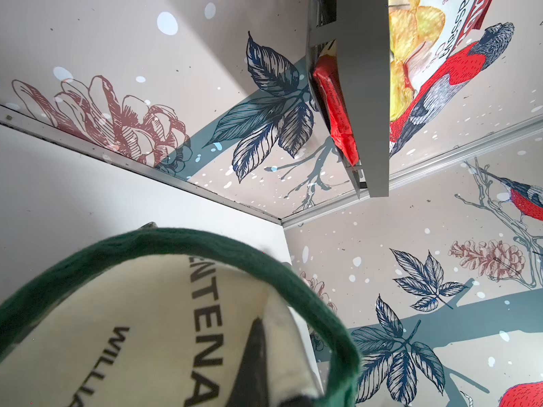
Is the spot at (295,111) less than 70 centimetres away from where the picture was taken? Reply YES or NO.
YES
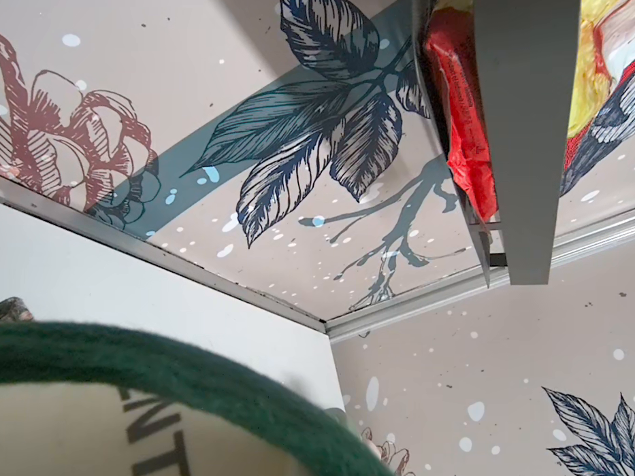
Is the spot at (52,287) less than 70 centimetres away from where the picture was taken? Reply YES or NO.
YES
